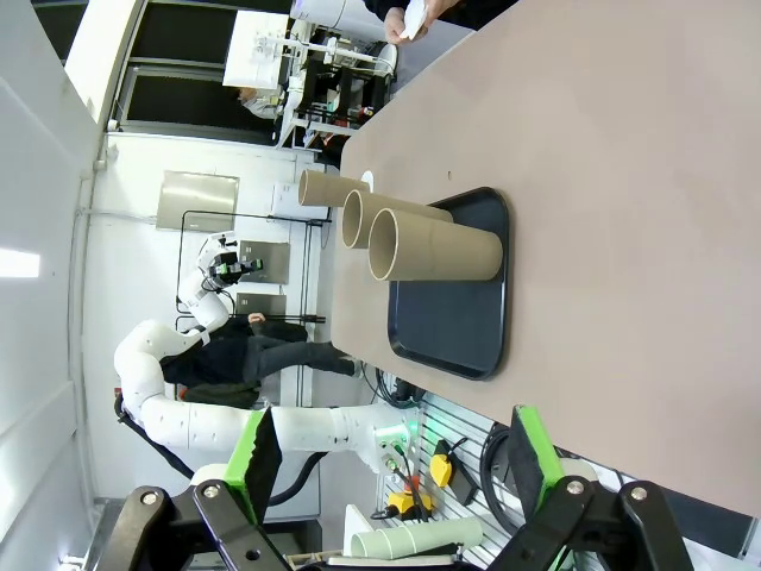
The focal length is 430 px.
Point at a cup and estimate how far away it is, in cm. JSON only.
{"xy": [413, 249], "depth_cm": 47.9}
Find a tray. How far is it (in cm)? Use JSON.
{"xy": [447, 326], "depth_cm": 65.7}
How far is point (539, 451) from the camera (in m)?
0.11
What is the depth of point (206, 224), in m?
4.00
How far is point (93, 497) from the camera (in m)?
3.57
